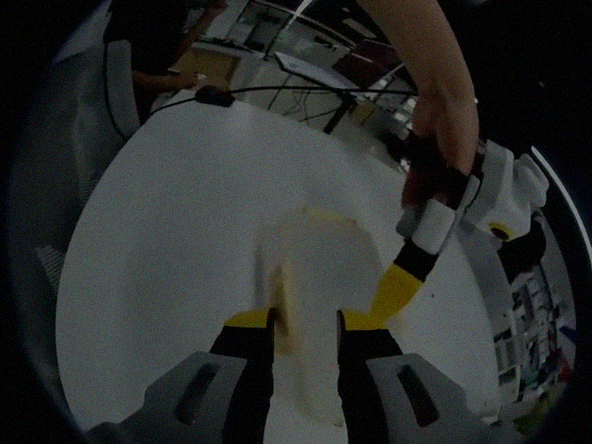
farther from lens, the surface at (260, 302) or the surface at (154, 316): surface at (260, 302)
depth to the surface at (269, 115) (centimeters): 44.1
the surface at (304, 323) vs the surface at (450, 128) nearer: surface at (450, 128)
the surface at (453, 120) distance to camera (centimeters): 9.9
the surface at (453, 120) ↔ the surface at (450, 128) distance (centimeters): 0.7
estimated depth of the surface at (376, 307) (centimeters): 12.7
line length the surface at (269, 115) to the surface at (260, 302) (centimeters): 44.7
